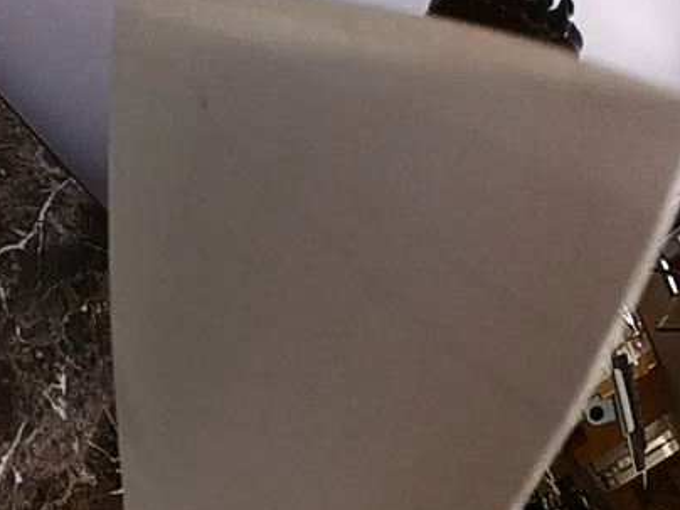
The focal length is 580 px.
nearer the camera? the point at (54, 150) or the point at (10, 111)
=> the point at (10, 111)
Which is the far one, the point at (24, 147) or the point at (675, 475)?
=> the point at (675, 475)
For this photo, is the point at (34, 19) or the point at (24, 211) closer to the camera?
=> the point at (24, 211)
